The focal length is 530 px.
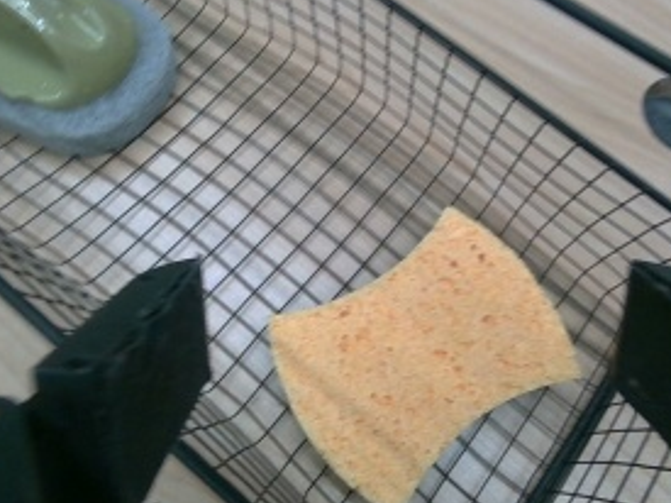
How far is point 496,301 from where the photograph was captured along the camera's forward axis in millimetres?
192

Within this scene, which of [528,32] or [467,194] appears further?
[528,32]

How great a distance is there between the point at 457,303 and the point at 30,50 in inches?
7.65

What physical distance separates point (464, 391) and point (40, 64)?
0.208 metres

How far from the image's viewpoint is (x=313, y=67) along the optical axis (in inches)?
10.16

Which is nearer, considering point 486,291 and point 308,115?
point 486,291

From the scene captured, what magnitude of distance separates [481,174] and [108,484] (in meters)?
0.210

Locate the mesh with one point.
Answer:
(362, 96)

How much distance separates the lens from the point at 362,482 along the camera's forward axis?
0.172 meters

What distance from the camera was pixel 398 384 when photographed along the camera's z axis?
0.593 feet

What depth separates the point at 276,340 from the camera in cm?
18.6

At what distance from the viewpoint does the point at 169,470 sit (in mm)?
193

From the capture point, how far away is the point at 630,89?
10.43 inches

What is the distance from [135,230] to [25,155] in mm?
63

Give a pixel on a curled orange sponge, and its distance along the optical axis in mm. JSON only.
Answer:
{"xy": [423, 360], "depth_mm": 183}

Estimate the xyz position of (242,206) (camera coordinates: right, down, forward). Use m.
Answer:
(-0.040, -0.019, 0.232)

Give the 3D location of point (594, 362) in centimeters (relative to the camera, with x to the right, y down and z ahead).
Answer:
(10.7, 4.6, 21.3)

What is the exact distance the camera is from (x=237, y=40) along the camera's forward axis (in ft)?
0.858

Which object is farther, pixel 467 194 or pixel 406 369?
pixel 467 194
